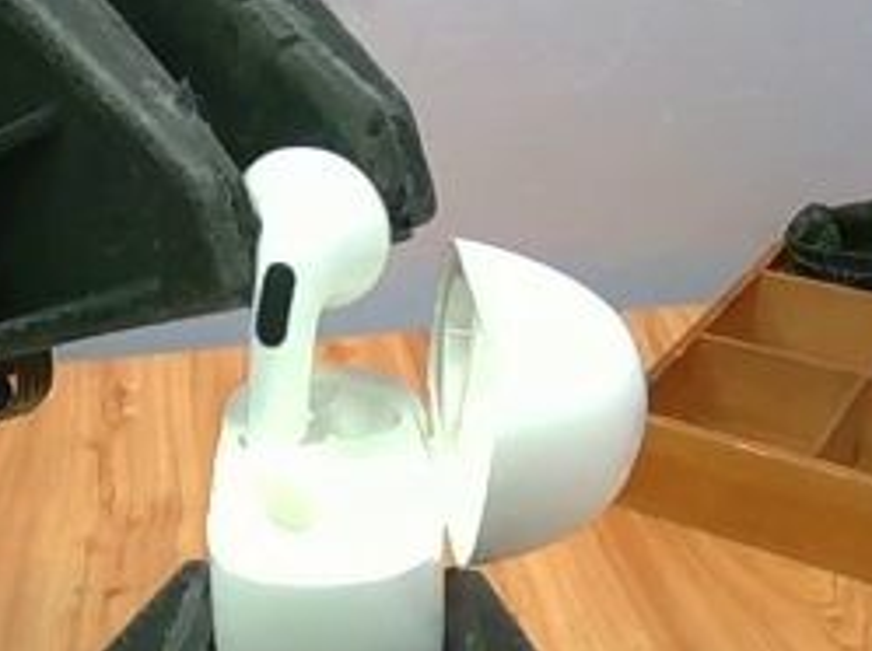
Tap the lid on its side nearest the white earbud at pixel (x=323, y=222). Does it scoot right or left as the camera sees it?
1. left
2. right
2
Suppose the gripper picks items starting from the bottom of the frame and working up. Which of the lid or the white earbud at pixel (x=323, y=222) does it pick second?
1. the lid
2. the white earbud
2
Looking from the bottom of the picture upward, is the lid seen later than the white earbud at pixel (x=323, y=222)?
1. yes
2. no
2
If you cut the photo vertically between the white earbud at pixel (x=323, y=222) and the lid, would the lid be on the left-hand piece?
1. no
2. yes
1
